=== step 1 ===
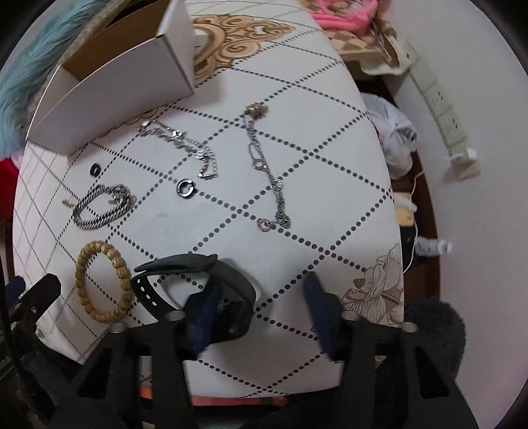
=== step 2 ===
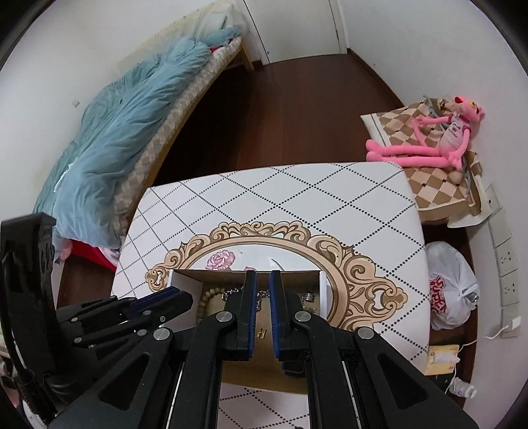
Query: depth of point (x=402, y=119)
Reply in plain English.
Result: Depth: 21.3 inches.
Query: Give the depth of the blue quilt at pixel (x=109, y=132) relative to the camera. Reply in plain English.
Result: Roughly 18.7 inches.
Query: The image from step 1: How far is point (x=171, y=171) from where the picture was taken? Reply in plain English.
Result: Estimated at 5.3 inches.
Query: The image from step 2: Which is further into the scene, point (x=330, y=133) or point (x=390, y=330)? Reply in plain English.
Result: My answer is point (x=330, y=133).
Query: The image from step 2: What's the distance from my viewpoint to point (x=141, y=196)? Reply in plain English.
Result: Point (x=141, y=196) sits about 23.1 inches away.
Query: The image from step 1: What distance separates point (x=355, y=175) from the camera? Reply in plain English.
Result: Looks like 5.1 inches.
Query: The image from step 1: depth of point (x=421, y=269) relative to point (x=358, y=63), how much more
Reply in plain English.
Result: 4.2 inches, approximately.
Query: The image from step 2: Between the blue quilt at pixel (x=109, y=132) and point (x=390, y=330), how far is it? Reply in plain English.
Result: About 32.8 inches apart.
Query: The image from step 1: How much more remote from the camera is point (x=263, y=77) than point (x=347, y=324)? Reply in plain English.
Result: About 2.7 inches further away.
